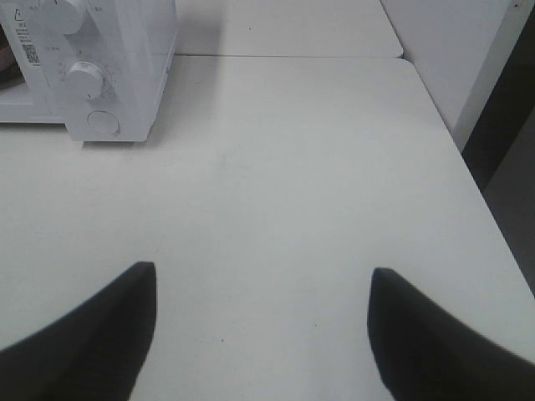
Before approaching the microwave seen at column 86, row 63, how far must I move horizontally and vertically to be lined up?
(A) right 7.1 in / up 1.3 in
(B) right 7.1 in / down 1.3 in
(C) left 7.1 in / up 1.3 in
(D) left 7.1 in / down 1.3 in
C
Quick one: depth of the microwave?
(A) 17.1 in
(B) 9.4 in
A
